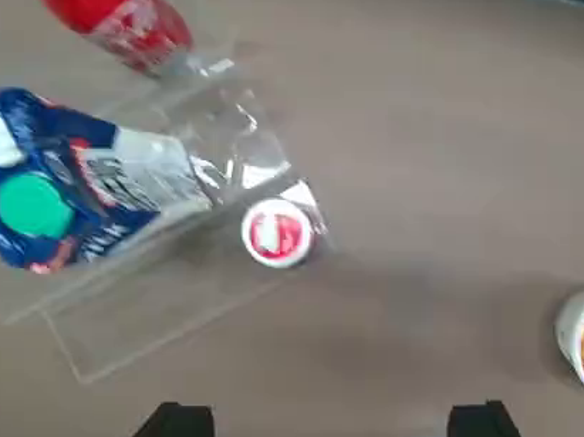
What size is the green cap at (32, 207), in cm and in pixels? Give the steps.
Physical size ≈ 3.8 cm
Edge pixels: (5, 180), (61, 237)
Size in pixels = √((61 - 5)² + (237 - 180)²) = 80 px
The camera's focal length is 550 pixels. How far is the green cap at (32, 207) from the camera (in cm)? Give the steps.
Distance = focal length × physical size / size in pixels = 550 × 3.8 / 80 = 26.1 cm
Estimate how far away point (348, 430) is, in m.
0.579
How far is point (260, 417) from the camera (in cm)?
57.5
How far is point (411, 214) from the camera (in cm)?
56.9
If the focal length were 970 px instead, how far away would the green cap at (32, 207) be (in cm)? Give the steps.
Distance = focal length × physical size / size in pixels = 970 × 3.8 / 80 = 46.1 cm
